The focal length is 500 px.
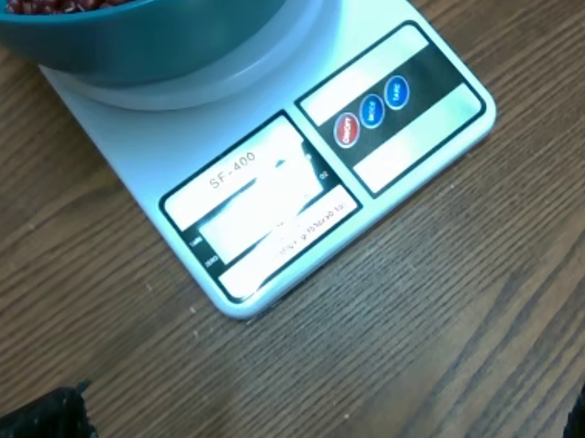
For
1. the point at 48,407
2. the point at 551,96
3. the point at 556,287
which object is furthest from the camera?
the point at 551,96

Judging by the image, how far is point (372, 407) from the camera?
0.662ft

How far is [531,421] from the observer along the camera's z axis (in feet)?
0.632

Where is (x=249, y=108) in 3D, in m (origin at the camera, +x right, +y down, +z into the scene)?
(-0.018, -0.048, 0.223)

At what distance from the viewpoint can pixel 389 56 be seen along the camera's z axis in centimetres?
22.5

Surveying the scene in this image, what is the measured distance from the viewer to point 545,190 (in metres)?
0.220

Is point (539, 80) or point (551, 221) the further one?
point (539, 80)

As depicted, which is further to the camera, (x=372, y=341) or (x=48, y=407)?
(x=372, y=341)

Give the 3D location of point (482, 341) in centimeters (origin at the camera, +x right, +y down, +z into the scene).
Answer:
(8.1, 5.2, 20.4)

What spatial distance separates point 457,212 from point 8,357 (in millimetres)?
208

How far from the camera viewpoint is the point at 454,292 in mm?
212

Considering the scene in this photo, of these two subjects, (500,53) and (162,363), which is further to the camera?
(500,53)

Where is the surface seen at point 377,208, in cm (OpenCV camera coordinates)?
(3.7, -0.4, 21.2)

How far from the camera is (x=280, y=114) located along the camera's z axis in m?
0.222

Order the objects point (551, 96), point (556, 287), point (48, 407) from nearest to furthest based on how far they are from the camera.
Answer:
point (48, 407), point (556, 287), point (551, 96)

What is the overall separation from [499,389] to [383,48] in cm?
15.6

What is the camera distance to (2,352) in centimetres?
22.6

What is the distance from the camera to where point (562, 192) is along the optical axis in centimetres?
21.9

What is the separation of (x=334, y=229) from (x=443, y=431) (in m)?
0.094

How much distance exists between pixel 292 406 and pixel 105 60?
0.485 feet

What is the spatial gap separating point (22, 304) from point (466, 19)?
25.1 centimetres

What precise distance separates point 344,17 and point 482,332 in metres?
0.153

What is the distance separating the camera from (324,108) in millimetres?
221
